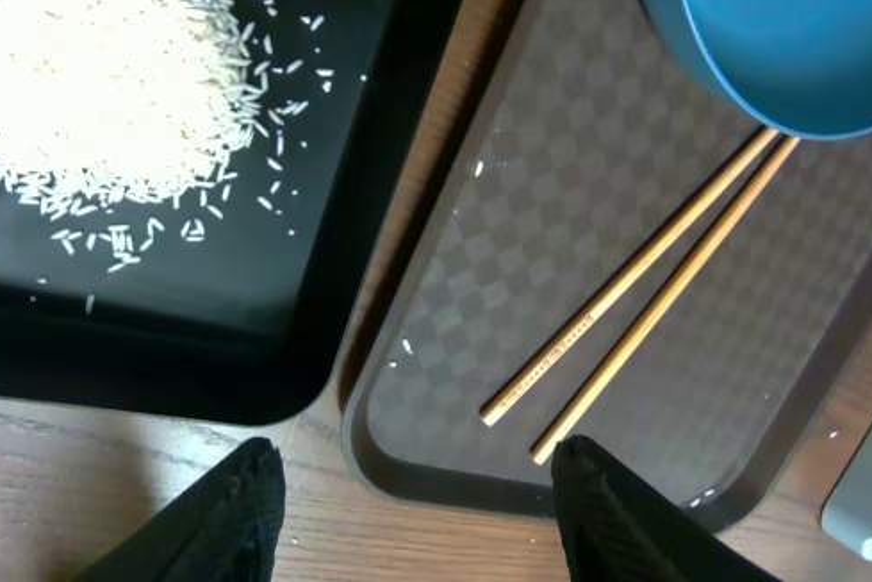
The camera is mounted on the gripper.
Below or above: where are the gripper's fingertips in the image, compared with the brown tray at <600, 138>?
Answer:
below
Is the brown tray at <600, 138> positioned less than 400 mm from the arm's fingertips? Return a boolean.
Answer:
true
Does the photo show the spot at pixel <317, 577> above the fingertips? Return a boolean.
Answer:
false
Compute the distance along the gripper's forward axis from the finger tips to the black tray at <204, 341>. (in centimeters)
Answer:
12
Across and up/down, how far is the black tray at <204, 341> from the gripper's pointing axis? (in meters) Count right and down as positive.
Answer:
-0.08, 0.06
